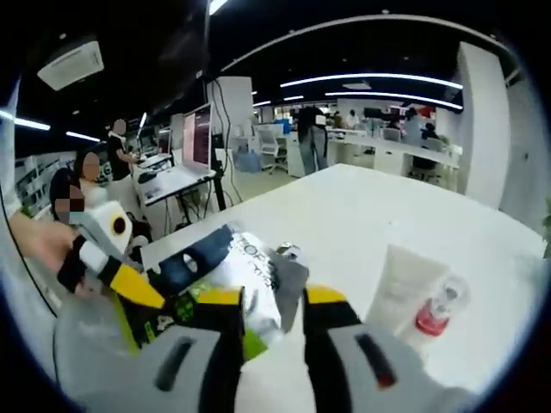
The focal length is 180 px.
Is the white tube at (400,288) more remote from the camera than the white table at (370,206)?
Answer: No.
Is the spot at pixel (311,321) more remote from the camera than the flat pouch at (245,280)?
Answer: No.
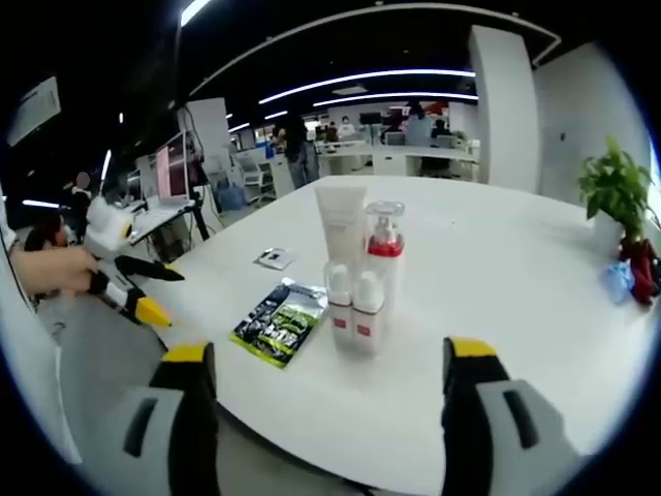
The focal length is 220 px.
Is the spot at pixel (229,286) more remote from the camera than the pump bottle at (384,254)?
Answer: Yes.
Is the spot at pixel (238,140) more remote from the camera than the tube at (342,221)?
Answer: Yes.
